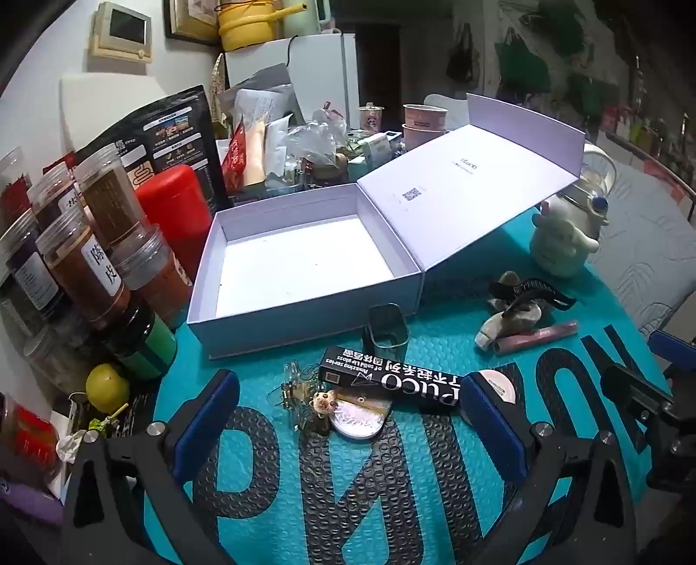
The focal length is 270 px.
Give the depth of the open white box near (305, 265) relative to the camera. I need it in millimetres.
339 mm.
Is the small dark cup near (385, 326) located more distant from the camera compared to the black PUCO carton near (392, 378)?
Yes.
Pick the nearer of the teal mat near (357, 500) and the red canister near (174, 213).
The teal mat.
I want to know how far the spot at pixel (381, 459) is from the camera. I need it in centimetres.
17.7 cm.
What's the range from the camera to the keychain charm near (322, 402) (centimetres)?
18.4 cm.
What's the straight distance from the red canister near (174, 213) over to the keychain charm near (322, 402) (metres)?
0.281 m.
